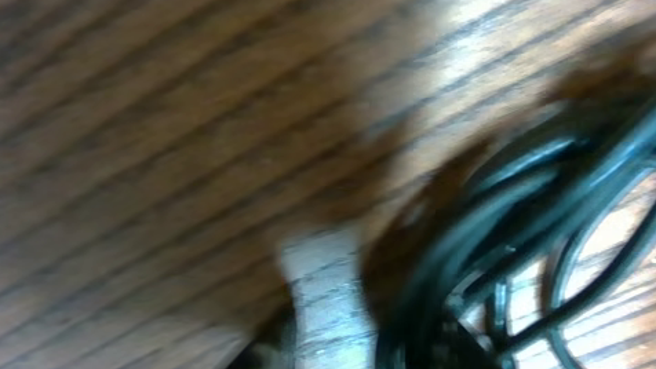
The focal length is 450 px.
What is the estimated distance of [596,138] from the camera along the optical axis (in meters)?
0.075

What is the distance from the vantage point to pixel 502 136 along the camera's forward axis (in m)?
0.085

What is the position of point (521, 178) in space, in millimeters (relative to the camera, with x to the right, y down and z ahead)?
(35, -1, 78)

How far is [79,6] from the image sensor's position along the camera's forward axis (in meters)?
0.073

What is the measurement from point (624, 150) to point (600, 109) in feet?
0.035

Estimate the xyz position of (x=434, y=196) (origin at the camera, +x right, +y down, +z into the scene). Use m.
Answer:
(0.022, 0.002, 0.089)

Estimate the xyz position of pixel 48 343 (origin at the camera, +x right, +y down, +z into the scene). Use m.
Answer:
(-0.057, 0.033, 0.099)

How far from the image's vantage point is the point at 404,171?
8.7 cm

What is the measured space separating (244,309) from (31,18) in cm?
6.5

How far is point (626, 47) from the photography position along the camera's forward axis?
3.10 inches

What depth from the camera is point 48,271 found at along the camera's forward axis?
3.63 inches

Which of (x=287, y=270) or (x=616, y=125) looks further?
(x=287, y=270)

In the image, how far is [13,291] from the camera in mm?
93

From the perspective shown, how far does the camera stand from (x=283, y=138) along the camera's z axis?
0.272 ft

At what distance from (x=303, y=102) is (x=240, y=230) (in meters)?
0.029

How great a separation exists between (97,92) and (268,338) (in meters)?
0.050

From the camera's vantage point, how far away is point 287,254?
0.093 metres

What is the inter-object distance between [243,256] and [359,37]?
4.9 cm

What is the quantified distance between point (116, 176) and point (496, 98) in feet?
0.235

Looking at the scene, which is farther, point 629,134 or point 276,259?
point 276,259
